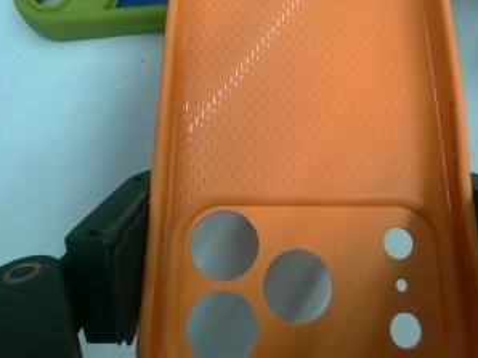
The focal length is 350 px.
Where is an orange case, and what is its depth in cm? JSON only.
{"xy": [311, 137], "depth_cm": 8.4}
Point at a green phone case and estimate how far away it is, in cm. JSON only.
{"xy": [74, 5], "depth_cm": 14.7}
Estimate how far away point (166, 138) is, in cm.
7.8
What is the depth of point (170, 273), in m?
0.077
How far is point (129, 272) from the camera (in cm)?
6.8
